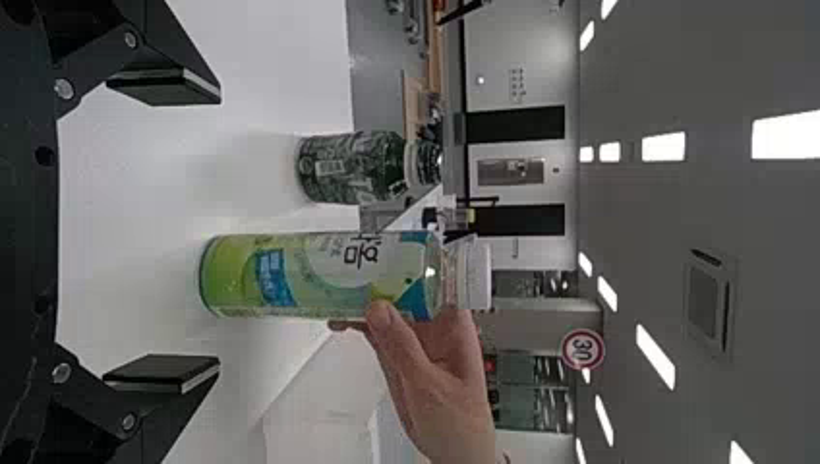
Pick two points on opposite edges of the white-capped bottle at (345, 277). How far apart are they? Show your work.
Actual span ≈ 5.4 cm
Endpoints: (345, 232), (345, 318)
Span in the image = 318 - 232 = 86 px
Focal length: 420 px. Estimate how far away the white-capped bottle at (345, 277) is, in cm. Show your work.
Distance from the camera = focal length × actual span / span in the image = 420 × 5.4 / 86 = 26.4 cm
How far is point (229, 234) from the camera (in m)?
0.305
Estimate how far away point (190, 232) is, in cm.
27.4
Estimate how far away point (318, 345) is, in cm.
45.9
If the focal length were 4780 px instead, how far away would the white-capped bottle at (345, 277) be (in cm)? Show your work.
Distance from the camera = focal length × actual span / span in the image = 4780 × 5.4 / 86 = 300.1 cm
